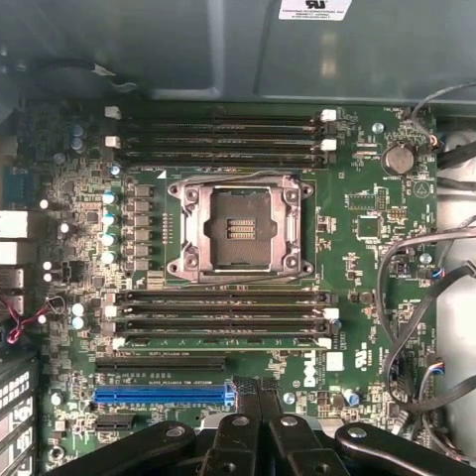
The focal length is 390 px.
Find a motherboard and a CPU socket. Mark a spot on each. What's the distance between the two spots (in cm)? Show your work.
Motherboard: at (211, 238), depth ≈ 27.8 cm
CPU socket: at (240, 218), depth ≈ 28.0 cm
Difference across the image ≈ 2.5 cm
Depth difference = 28.0 − 27.8 = 0.2 cm
Total distance = √(difference across the image² + depth difference²) = √(2.5² + 0.2²) = 2.5 cm
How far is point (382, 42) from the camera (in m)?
0.203
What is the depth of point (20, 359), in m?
0.260
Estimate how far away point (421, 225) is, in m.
0.286
